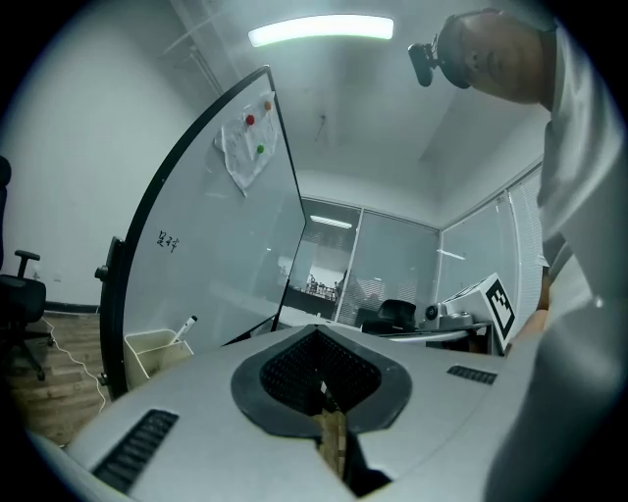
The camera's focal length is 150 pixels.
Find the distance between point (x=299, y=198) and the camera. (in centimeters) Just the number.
100
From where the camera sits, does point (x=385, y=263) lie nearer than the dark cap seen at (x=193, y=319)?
no
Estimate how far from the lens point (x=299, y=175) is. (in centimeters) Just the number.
228
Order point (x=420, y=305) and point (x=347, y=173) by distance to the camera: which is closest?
point (x=420, y=305)
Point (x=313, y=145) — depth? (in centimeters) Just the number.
240
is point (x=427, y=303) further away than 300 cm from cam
no
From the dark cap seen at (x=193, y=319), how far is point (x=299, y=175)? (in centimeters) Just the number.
246
